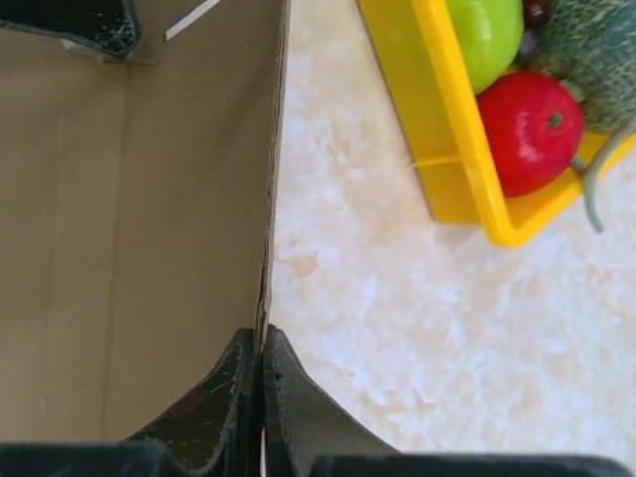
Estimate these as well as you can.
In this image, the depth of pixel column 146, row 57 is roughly 9 in.
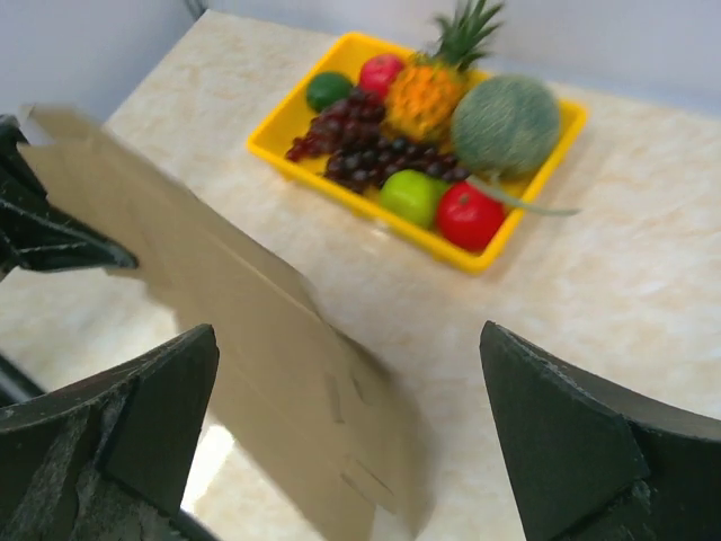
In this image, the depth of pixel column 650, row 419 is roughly 3 in.
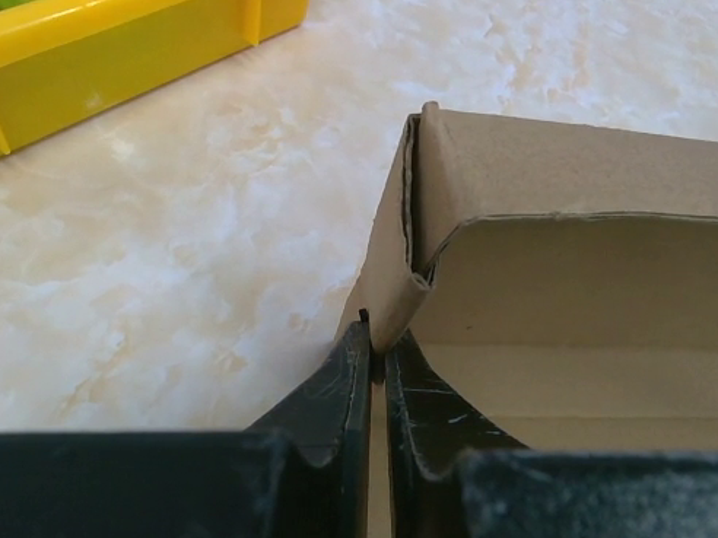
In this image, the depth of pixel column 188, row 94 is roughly 11 in.
